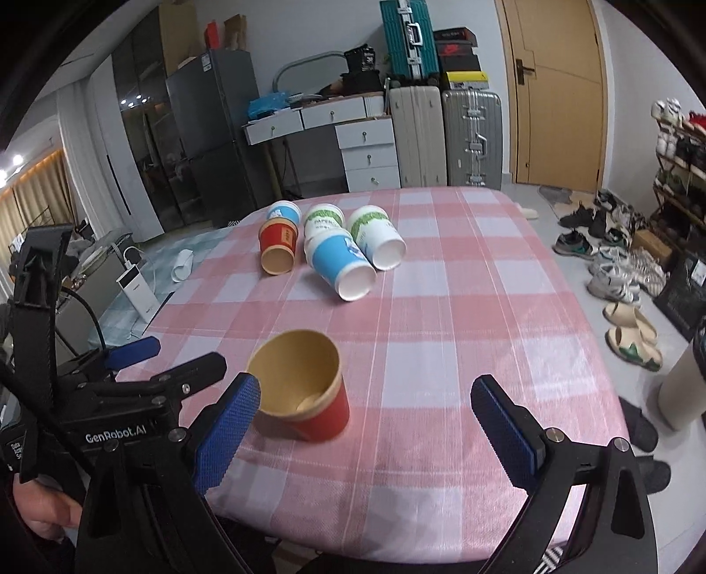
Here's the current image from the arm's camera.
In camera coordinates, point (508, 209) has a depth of 48.6 cm.
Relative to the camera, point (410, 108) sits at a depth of 124.1 cm.
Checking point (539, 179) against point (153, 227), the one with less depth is point (539, 179).
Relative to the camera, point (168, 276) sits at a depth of 72.8 cm.
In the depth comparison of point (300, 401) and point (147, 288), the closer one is point (300, 401).
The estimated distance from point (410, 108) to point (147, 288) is 152.9 cm.
